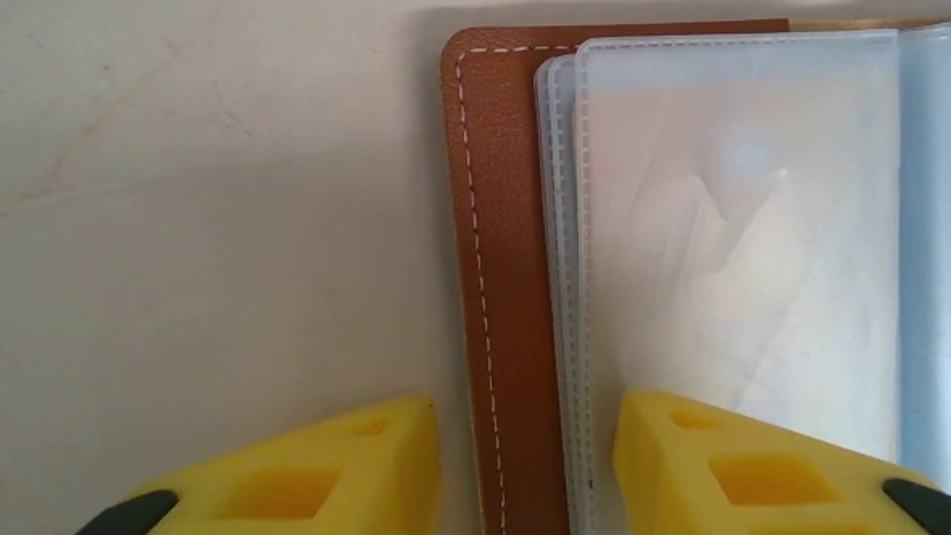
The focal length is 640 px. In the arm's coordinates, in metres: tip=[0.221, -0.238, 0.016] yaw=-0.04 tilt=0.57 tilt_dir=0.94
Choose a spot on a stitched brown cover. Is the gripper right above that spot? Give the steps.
Stitched brown cover: pixel (489, 63)
Spot straight below the gripper: (527, 420)
Gap right in the picture ≈ -0.006 m
Gap up in the picture ≈ 0.052 m
Picture right, in the arm's axes = (cos(yaw), sin(yaw)) = (cos(-0.04), sin(-0.04)) = (0.999, -0.040)
Picture up, in the arm's axes = (-sin(yaw), cos(yaw)) = (0.040, 0.999)
Move = gap right · picture right + gap up · picture up = -0.006 · (0.999, -0.040) + 0.052 · (0.040, 0.999) = (-0.004, 0.052) m
New position = tip + move = (0.221, -0.238) + (-0.004, 0.052) = (0.217, -0.186) m
Distance to move = √((-0.004)² + 0.052²) = 0.052 m
Lined up (within 0.02 m)? 0.052 ≥ 0.02, so no
